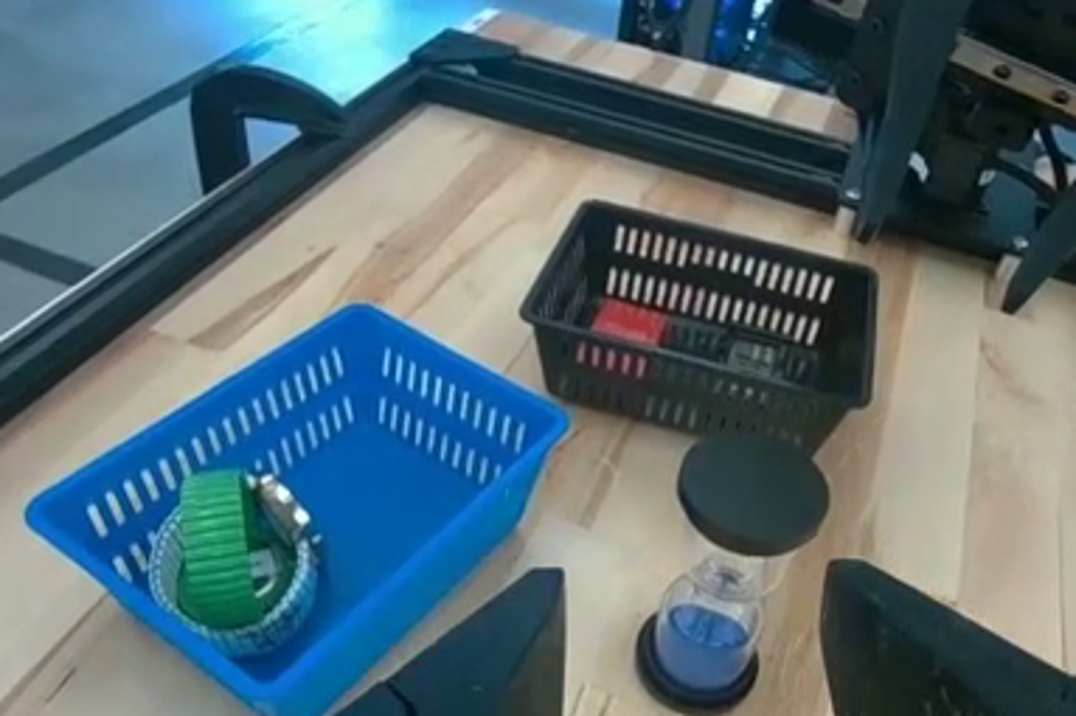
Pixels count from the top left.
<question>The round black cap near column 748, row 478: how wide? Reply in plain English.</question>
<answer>Close to 4.5 centimeters.</answer>
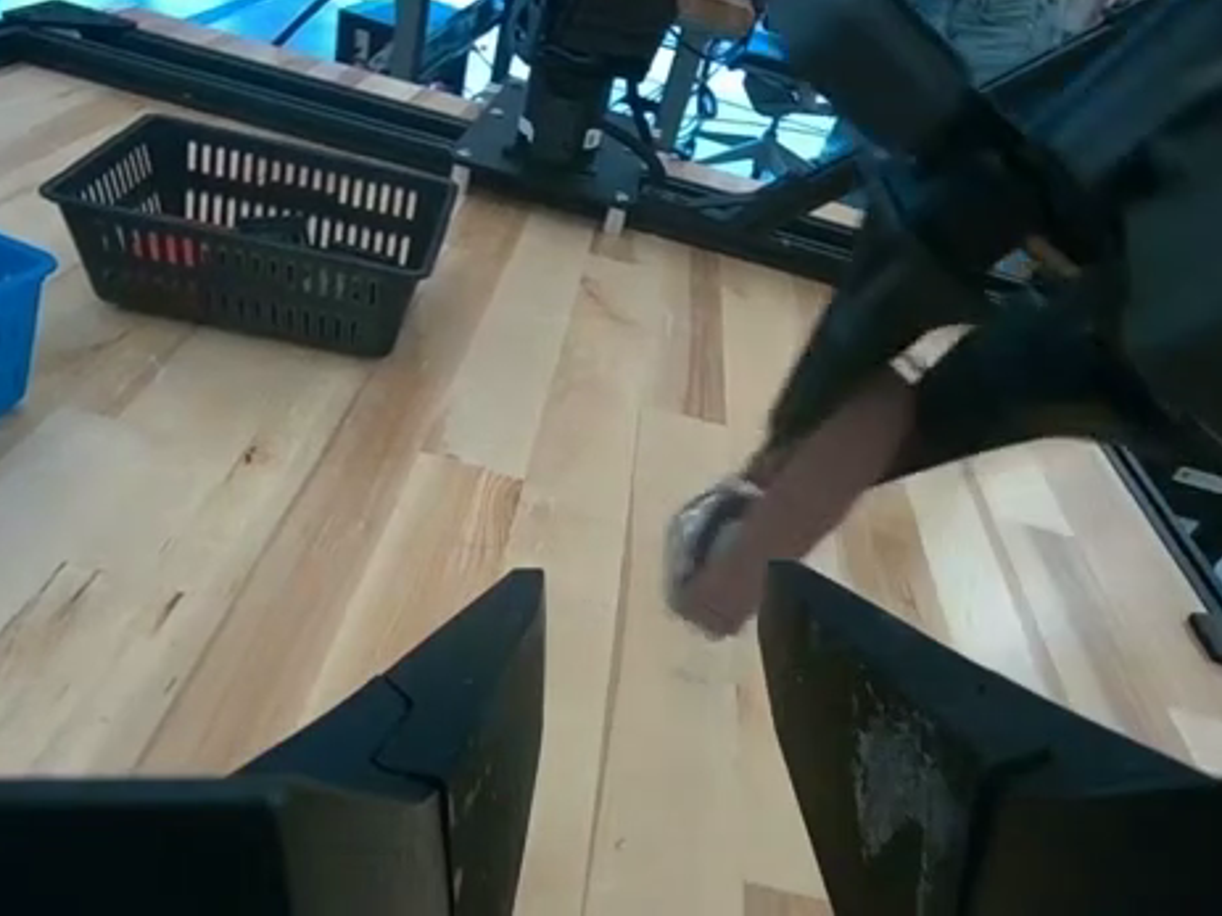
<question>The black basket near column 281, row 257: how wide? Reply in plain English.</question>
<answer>Close to 15.1 centimeters.</answer>
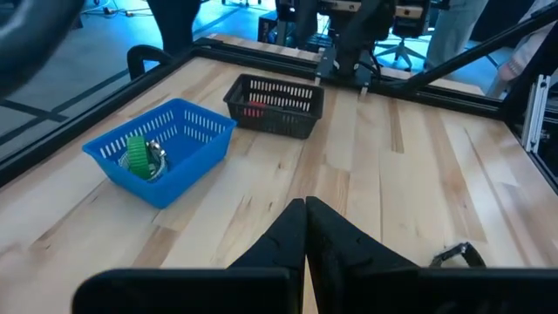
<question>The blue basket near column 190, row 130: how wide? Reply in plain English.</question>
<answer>Close to 15.1 centimeters.</answer>
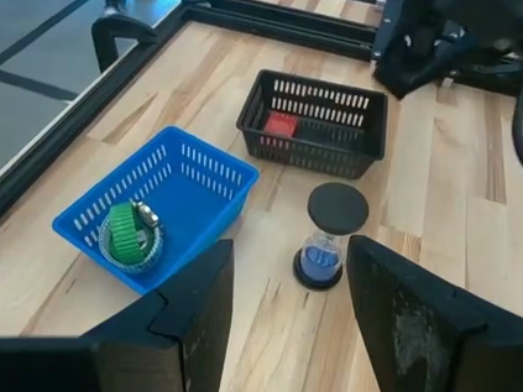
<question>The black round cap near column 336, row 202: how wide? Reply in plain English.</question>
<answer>Close to 4.5 centimeters.</answer>
